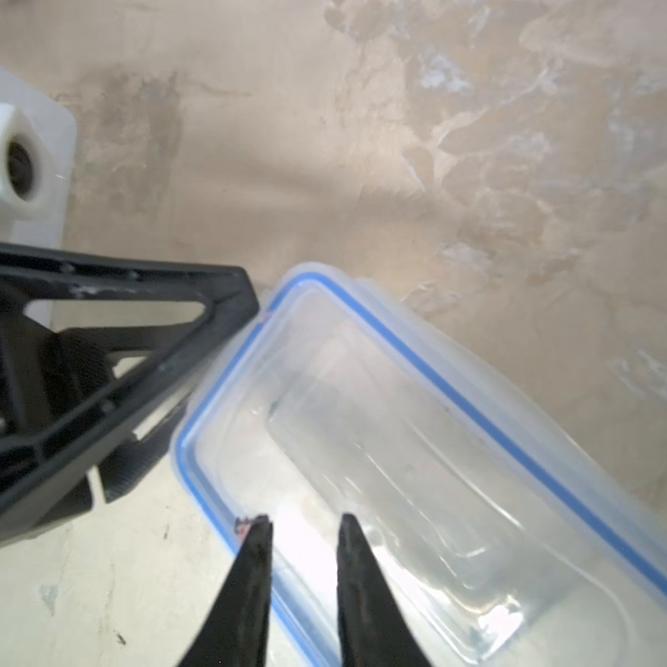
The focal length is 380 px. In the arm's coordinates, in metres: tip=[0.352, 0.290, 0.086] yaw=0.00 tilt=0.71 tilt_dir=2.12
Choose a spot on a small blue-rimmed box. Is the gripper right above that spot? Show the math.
Small blue-rimmed box: at (413, 462)
Spot straight below the gripper: (374, 481)
Offset right in the image: about 0.016 m
Offset up in the image: about 0.009 m
Image right, in the arm's axes = (cos(yaw), sin(yaw)) = (cos(0.00), sin(0.00)) = (1.000, 0.000)
Image up, in the arm's axes = (-sin(yaw), cos(yaw)) = (0.000, 1.000)
Move = offset right * image right + offset up * image up = 0.016 * (1.000, 0.000) + 0.009 * (0.000, 1.000) = (0.016, 0.009) m
New position = tip + move = (0.352, 0.290) + (0.016, 0.009) = (0.368, 0.299) m
Distance to move = sqrt(0.016^2 + 0.009^2) = 0.018 m
Lined up (within 0.02 m)? 0.018 < 0.02, so yes
